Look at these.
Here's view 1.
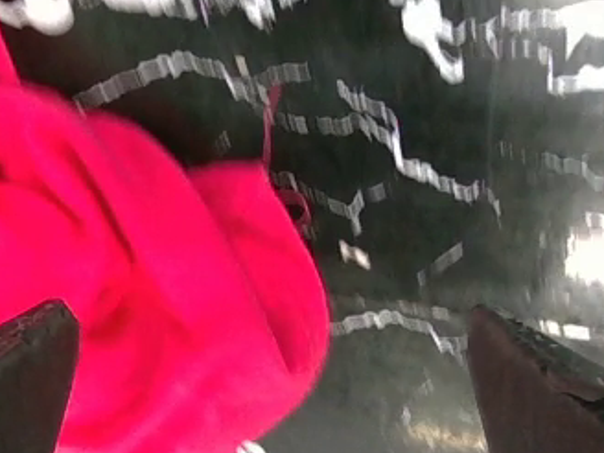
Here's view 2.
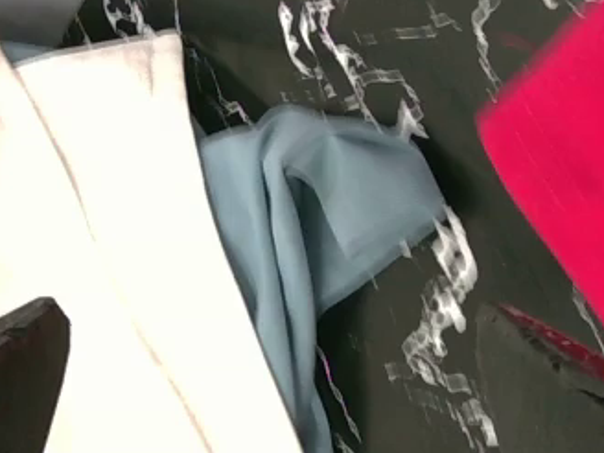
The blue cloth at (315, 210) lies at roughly 12 inches from the camera.
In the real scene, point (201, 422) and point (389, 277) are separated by 4 inches, point to point.
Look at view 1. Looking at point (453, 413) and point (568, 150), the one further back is point (453, 413).
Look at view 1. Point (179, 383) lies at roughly 7 inches from the camera.
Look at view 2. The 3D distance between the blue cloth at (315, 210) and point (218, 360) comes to 3 inches.
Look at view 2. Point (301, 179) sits 11 inches from the camera.
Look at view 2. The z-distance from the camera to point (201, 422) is 12 inches.
